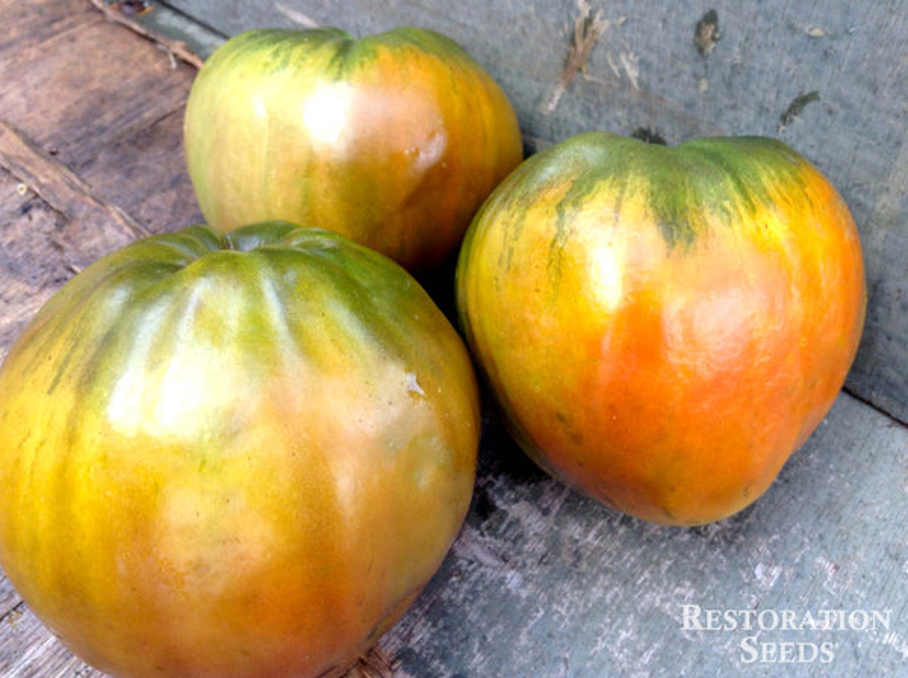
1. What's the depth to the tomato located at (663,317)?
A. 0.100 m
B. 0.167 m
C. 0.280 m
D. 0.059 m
C
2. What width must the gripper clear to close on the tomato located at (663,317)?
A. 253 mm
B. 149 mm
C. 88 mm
C
